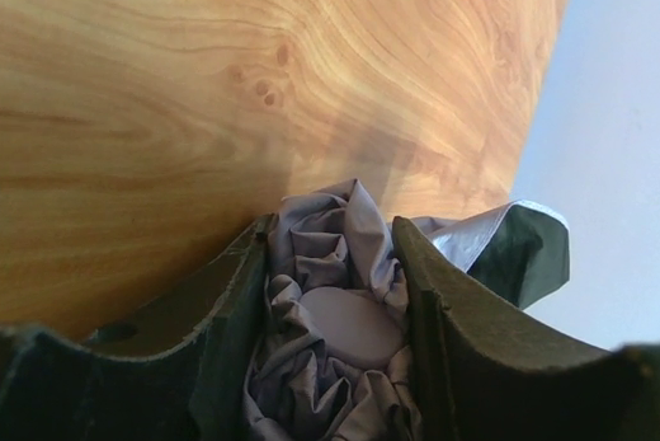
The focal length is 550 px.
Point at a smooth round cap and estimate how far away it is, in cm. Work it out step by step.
Location: (354, 324)
Edge pixels: (299, 301), (397, 350)
Size in pixels = sqrt((397 - 299)^2 + (350 - 301)^2) = 110 px
Actual size ≈ 2.2 cm
Depth = focal length * actual size / size in pixels = 550 * 2.2 / 110 = 11.0 cm
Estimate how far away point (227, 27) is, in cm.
11.3
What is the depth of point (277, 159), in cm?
14.7
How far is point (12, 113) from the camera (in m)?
0.075
